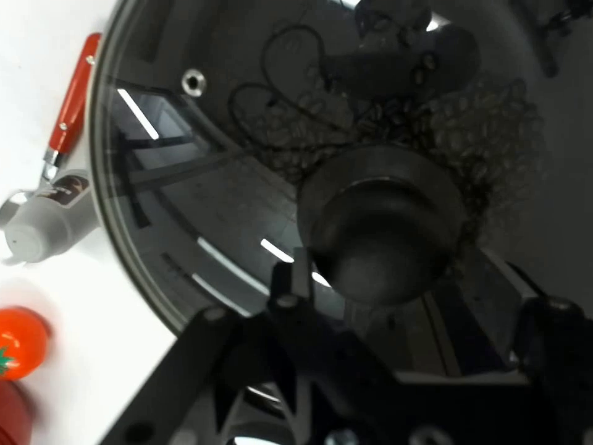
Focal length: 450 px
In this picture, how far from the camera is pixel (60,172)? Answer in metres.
About 0.33 m.
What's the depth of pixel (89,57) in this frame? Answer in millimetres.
It's roughly 281 mm from the lens.
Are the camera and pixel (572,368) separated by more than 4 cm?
Yes.
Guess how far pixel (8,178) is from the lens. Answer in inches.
Maybe 13 in.
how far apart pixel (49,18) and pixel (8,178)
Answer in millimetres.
Straight line: 124 mm.
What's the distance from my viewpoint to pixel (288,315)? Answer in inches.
Maybe 5 in.
